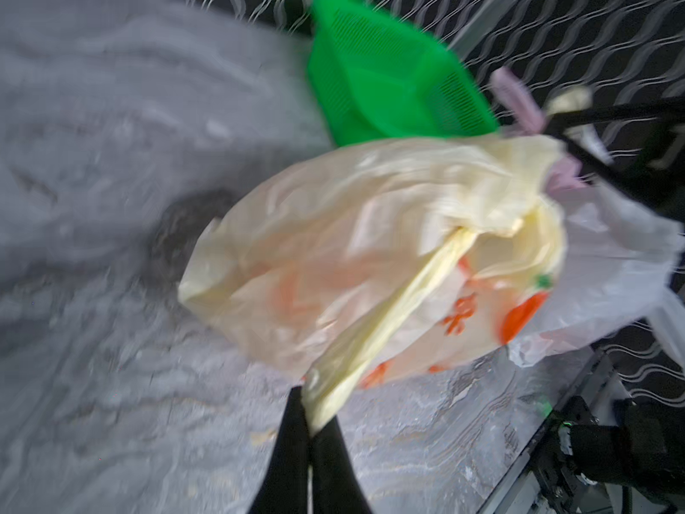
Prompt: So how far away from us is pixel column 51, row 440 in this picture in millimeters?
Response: Approx. 179 mm

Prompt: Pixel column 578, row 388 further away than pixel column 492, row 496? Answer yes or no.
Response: Yes

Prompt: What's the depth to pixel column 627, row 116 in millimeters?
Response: Approx. 209 mm

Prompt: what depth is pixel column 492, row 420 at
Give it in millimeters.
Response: Approx. 410 mm

